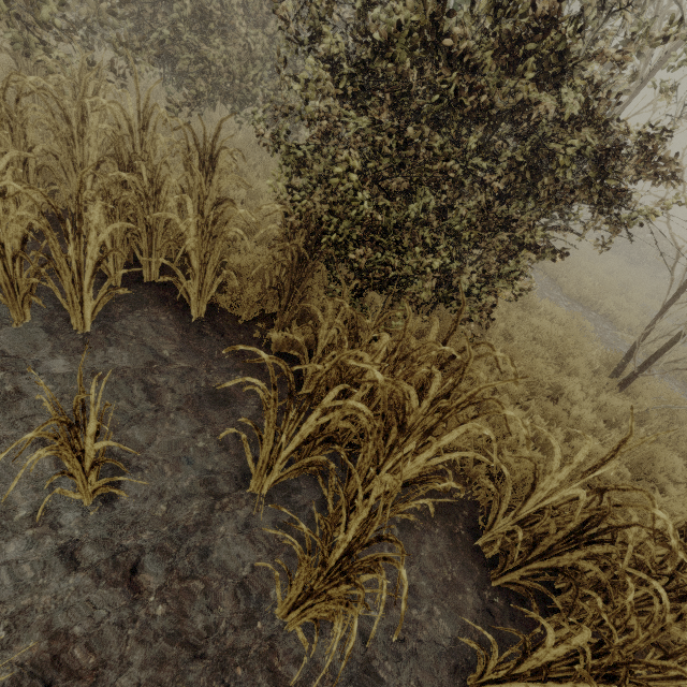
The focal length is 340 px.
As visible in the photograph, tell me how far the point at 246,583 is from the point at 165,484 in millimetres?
975

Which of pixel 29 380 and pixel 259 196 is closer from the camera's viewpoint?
pixel 29 380

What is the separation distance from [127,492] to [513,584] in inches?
127

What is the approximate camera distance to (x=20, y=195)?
11.6 feet

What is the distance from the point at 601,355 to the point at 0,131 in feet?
33.6

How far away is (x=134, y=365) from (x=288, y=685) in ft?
9.43

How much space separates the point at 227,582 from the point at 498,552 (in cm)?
238

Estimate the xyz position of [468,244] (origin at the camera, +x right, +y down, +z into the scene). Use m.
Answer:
(1.73, -1.38, 4.77)

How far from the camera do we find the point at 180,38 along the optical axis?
21.1 ft

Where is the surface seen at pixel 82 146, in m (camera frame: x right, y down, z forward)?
(-2.98, -2.24, 3.91)

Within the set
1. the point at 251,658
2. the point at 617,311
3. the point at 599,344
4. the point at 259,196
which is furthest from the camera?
the point at 617,311

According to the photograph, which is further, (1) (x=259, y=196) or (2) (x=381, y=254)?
(1) (x=259, y=196)

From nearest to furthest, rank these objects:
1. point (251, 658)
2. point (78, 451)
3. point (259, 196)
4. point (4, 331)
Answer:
point (78, 451) → point (251, 658) → point (4, 331) → point (259, 196)

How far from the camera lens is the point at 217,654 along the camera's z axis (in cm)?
215

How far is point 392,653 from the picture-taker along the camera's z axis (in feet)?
8.11

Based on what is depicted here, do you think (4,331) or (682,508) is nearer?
(4,331)

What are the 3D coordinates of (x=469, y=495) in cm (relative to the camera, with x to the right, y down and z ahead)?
(138, 166, 375)

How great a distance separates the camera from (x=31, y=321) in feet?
11.0

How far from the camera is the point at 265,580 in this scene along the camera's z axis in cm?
252

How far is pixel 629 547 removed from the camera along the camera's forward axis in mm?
2250

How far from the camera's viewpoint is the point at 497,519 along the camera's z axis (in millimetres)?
3188

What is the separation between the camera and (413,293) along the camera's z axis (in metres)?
4.42

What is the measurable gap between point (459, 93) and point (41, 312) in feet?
14.1
